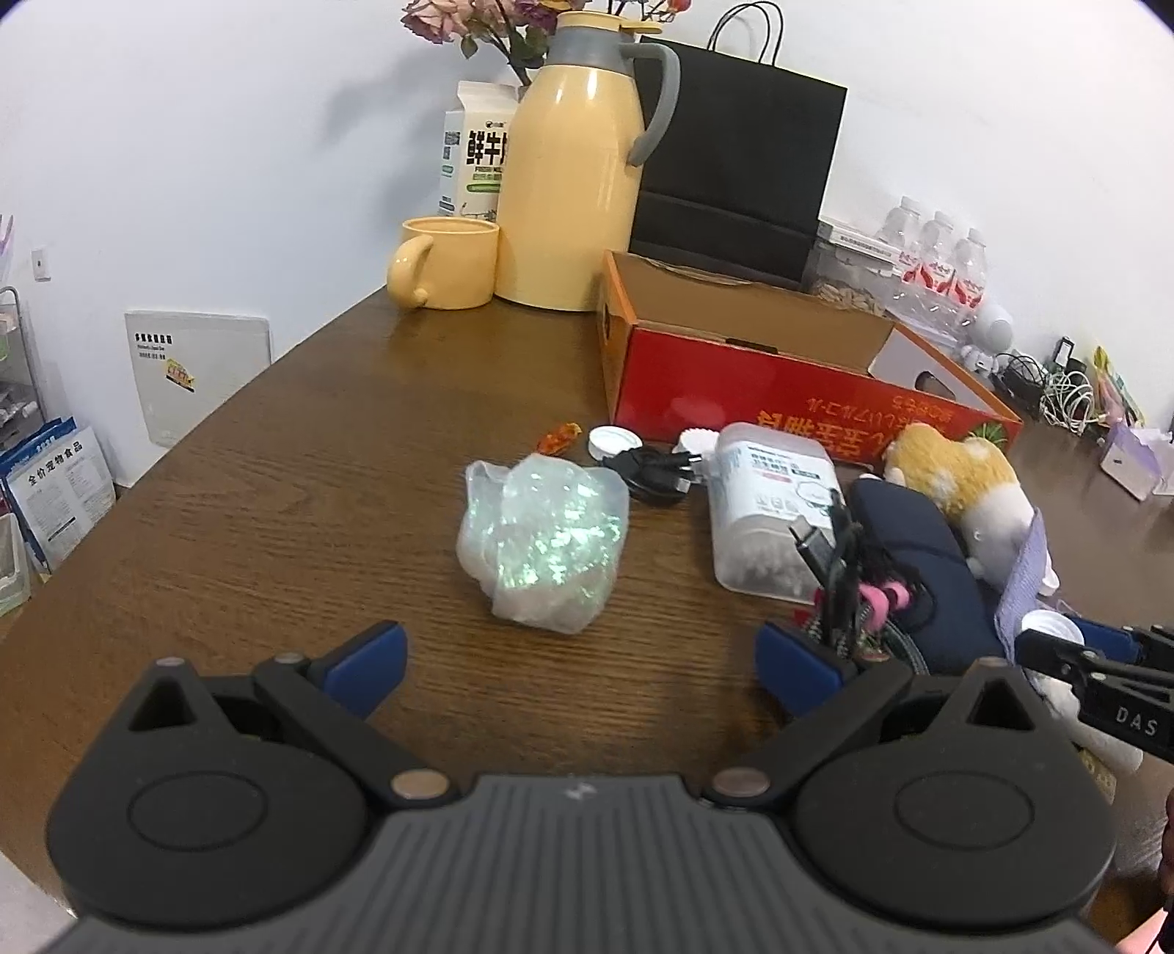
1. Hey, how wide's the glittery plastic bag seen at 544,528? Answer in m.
Approximately 0.054 m
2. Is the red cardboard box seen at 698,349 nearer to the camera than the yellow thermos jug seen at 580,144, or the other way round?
The red cardboard box
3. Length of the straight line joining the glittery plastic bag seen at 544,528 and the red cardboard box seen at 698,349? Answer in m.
Approximately 0.170 m
